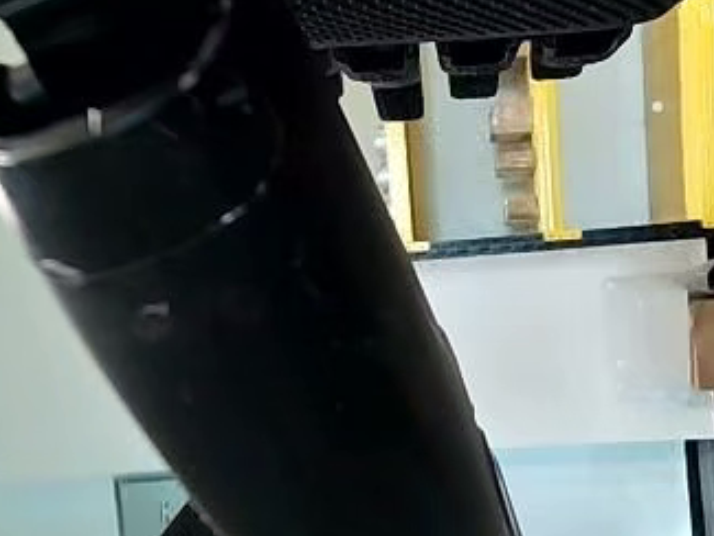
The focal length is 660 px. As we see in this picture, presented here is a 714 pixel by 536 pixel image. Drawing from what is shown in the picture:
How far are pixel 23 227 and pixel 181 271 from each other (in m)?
0.014

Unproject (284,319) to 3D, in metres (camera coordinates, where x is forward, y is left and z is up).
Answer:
(0.061, 0.007, -0.005)

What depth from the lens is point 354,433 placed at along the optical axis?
68mm

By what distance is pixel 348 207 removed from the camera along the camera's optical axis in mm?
62

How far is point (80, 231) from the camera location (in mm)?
56

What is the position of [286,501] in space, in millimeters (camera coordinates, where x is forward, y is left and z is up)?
(70, 7, -25)

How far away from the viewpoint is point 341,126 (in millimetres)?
64

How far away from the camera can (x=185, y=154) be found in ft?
0.173

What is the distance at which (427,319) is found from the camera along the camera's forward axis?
0.073 metres

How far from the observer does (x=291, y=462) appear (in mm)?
68

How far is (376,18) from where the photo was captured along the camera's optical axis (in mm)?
77

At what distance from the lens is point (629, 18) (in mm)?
74

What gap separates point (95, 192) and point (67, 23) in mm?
13

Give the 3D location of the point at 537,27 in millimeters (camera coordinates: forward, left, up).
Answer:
(81, -22, 30)

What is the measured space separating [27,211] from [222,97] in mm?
19
